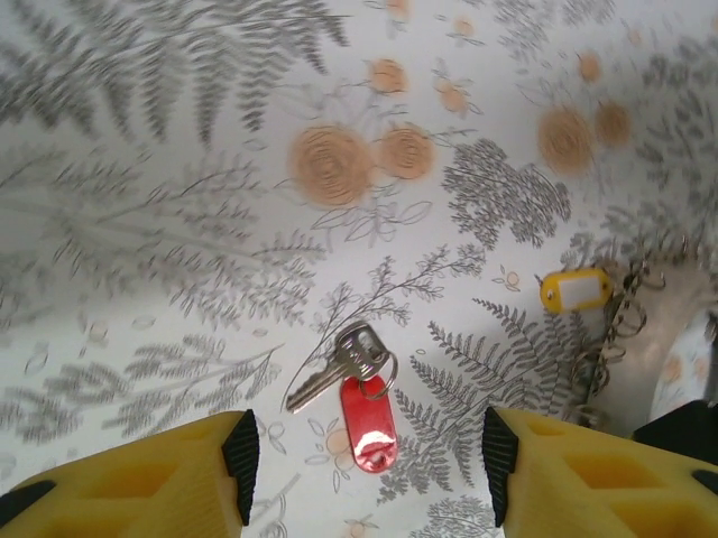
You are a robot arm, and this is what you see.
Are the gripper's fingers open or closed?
The gripper's fingers are open, with a gap between them.
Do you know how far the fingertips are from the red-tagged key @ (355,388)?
113 mm
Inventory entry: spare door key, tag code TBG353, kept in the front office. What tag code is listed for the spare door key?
The tag code listed for the spare door key is TBG353.
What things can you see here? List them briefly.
A key with a red tag, a yellow tag, patterned cloth, gripper fingers
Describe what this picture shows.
A gripper with yellow and black fingers is held above a white surface with a plant pattern, where a tagged key lies.
